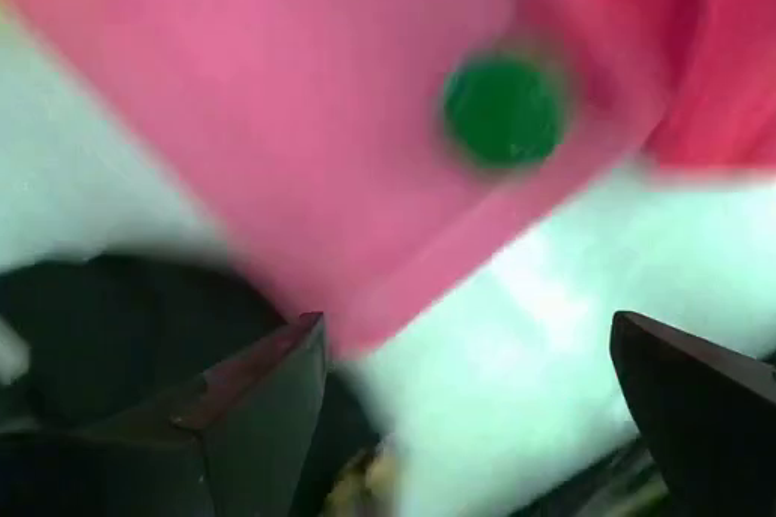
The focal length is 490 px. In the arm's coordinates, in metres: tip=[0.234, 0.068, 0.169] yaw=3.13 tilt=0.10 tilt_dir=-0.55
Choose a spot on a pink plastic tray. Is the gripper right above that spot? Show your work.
Pink plastic tray: pixel (271, 74)
Going straight down, the gripper lands at: (471, 186)
Error right in the picture: about -0.109 m
Error up in the picture: about 0.060 m
Picture right, in the arm's axes = (cos(yaw), sin(yaw)) = (cos(3.13), sin(3.13)) = (-1.000, 0.012)
Picture up, in the arm's axes = (-sin(yaw), cos(yaw)) = (-0.012, -1.000)
Move = error right * picture right + error up * picture up = -0.109 * (-1.000, 0.012) + 0.060 * (-0.012, -1.000) = (0.108, -0.061) m
Target = tip + move = (0.234, 0.068) + (0.108, -0.061) = (0.342, 0.007) m
Distance to move = sqrt(0.108^2 + (-0.061)^2) = 0.124 m
Lined up (within 0.02 m)? 0.124 >= 0.02, so no
